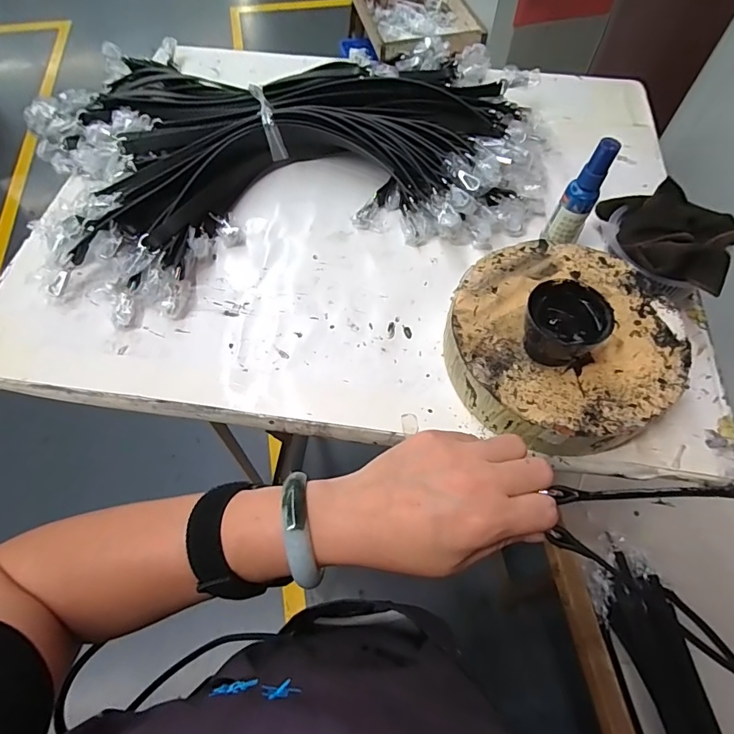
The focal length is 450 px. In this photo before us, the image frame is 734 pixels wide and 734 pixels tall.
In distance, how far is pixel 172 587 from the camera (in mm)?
269

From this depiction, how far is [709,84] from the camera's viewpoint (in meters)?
0.782

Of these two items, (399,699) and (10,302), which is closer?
(399,699)

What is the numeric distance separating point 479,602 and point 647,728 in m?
0.550

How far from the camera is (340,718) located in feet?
0.601

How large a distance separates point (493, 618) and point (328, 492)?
1.130m

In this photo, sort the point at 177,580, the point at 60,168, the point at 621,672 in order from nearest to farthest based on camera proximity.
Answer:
the point at 177,580, the point at 60,168, the point at 621,672

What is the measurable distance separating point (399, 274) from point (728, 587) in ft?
2.517

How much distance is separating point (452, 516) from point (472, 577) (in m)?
1.098

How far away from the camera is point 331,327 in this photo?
17.99 inches

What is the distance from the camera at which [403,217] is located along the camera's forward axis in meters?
0.513

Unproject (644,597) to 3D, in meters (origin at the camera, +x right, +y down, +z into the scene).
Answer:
(0.443, 0.367, 0.715)

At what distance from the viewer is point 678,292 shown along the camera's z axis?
452 mm

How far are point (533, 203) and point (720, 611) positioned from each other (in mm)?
742

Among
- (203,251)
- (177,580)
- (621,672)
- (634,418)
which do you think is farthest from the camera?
(621,672)

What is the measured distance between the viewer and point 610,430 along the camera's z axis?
0.346m

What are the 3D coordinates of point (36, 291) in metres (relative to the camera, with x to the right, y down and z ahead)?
(-0.339, -0.077, 0.459)

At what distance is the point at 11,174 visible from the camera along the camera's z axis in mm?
1912

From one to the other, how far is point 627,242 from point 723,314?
19.65 inches

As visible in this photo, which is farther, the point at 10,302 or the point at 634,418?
the point at 10,302

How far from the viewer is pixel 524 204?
0.517 meters

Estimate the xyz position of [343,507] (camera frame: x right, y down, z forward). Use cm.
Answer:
(-1.3, 7.9, 25.2)

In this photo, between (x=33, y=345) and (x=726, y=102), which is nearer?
(x=33, y=345)
